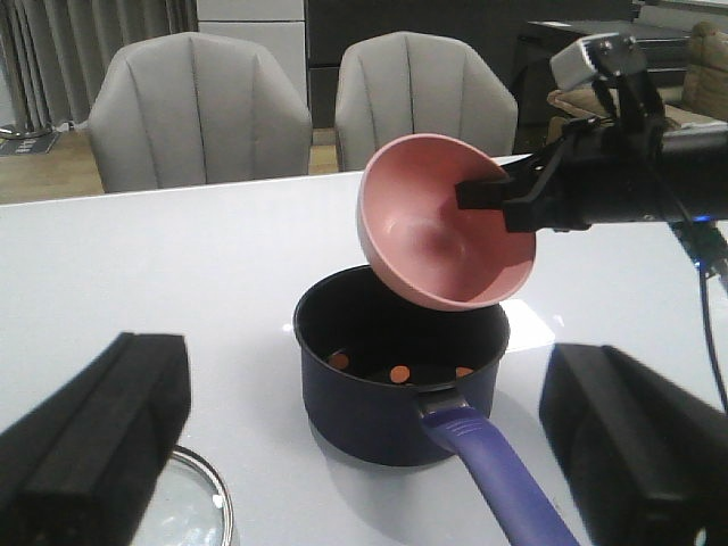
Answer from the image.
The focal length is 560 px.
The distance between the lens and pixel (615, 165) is 13 in.
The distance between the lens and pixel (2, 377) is 20 in.
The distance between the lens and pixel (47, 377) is 20 in.
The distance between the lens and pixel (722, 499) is 3 in.
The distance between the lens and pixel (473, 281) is 16 in.
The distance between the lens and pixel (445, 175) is 17 in.
